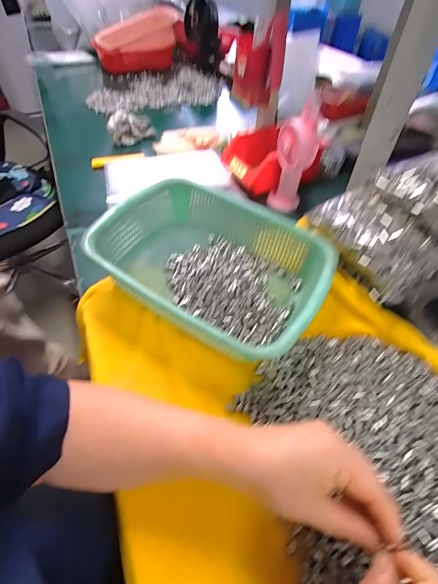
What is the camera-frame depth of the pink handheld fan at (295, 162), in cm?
53.8
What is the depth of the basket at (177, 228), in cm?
42.3
